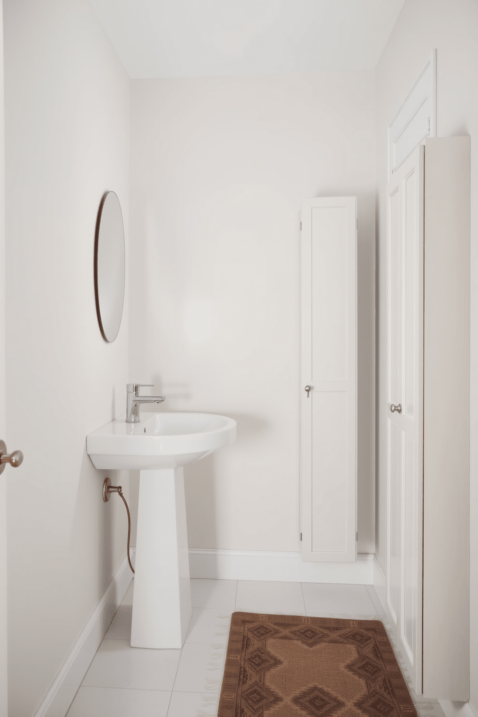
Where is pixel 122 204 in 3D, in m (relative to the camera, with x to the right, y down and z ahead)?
(-0.59, -0.78, 2.48)

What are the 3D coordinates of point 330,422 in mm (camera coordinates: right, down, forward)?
(451, 316, 2398)

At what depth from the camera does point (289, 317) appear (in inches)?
102

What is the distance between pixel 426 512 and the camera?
1.42 metres

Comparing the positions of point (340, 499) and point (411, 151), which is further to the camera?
point (340, 499)

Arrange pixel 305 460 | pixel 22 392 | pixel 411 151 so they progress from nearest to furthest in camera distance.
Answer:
1. pixel 22 392
2. pixel 411 151
3. pixel 305 460

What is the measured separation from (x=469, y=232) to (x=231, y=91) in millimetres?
1742

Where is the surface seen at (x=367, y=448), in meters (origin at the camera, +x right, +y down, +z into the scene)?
(0.68, 0.47, 2.56)

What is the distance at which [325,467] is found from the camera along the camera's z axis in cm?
239

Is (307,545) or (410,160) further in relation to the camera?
(307,545)

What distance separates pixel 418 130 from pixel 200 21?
1082 millimetres

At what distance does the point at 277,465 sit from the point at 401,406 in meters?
1.07

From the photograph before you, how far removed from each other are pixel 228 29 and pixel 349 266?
1.20m

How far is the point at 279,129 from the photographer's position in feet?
8.46

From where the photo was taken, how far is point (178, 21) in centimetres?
214

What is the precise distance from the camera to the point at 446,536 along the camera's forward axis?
142 centimetres

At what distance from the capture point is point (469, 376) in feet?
4.62

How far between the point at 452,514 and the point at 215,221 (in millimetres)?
1835

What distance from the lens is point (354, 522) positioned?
2.39 m

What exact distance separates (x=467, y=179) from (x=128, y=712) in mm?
1984

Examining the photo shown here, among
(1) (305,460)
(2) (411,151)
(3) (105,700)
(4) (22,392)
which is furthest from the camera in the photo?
(1) (305,460)

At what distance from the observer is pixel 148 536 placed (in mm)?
1987

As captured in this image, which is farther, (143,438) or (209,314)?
(209,314)
